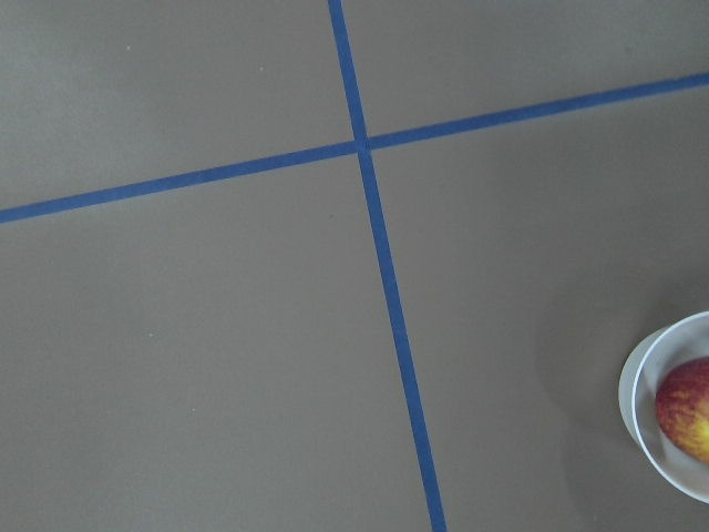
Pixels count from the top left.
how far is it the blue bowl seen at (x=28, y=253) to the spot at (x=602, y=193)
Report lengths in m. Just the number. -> not in the image
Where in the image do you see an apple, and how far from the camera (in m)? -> (x=689, y=408), 0.336 metres
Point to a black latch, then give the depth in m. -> no black latch visible
